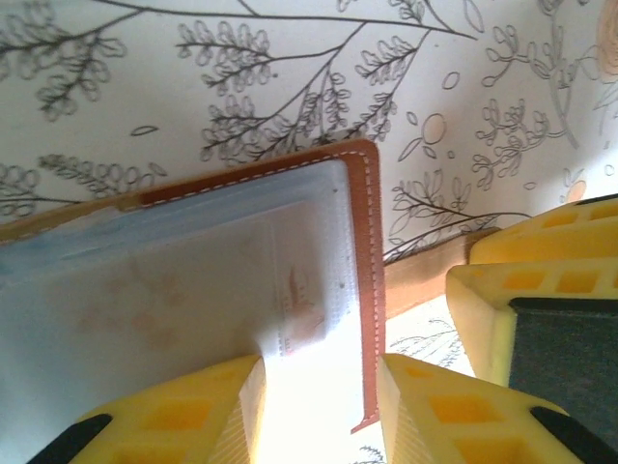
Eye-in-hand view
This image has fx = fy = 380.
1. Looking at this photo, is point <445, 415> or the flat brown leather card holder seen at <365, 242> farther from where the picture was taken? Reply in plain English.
The flat brown leather card holder seen at <365, 242> is the more distant one.
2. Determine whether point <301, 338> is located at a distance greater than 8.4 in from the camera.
No.
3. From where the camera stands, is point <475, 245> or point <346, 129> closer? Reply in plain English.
Point <346, 129>, I think.
